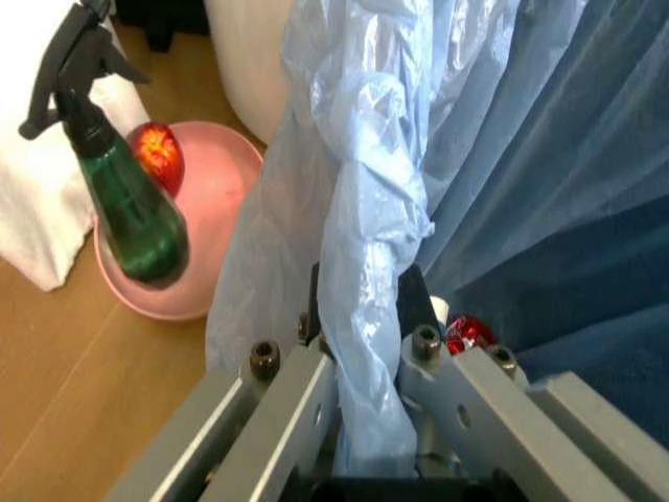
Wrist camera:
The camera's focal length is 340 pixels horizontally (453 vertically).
What distance is the point at [30, 298] from the camera at (mm)? Say it as you would aloud.
three hundred ninety-six millimetres
What is the distance between the green spray bottle near [131, 209] and the pink plate near [209, 231], measured point to point (mm)? Say it as you would aloud.
one hundred twenty millimetres
If you measured from the camera, how much farther would the point at [269, 203] be than the point at [490, 370] (mm)? Say it as you would aloud.
seventy-three millimetres
